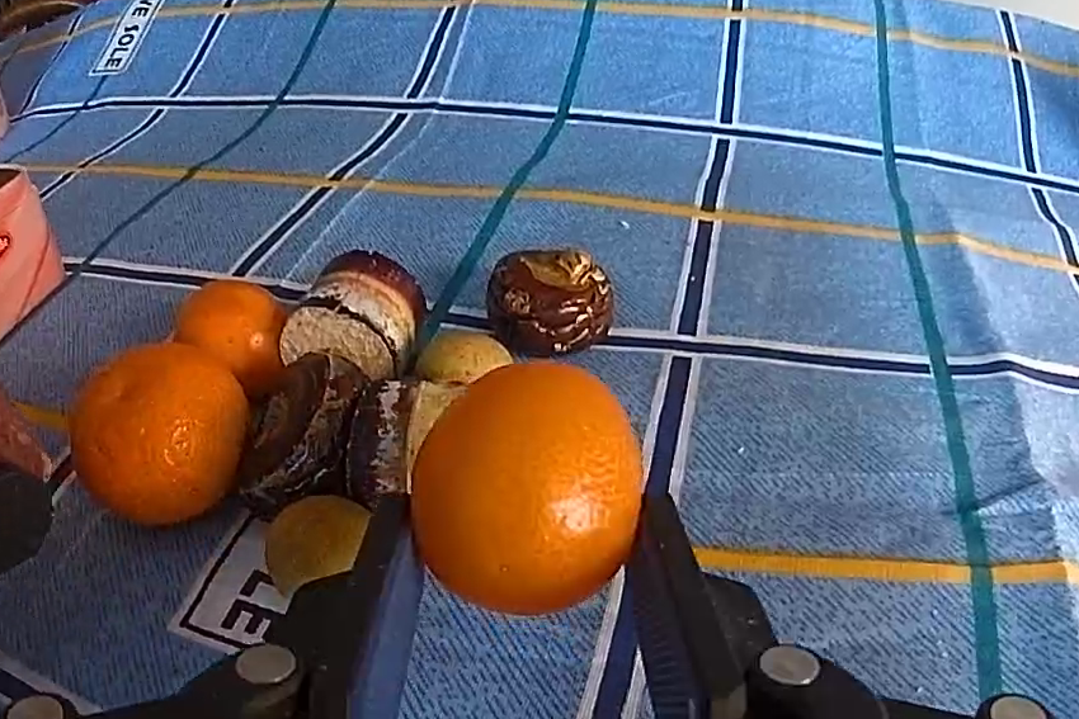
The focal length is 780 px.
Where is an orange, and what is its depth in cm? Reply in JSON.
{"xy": [526, 479], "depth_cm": 10.4}
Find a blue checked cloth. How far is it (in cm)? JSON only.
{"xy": [922, 364], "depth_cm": 21.2}
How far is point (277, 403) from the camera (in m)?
0.182
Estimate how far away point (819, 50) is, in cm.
36.0
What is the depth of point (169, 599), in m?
0.159
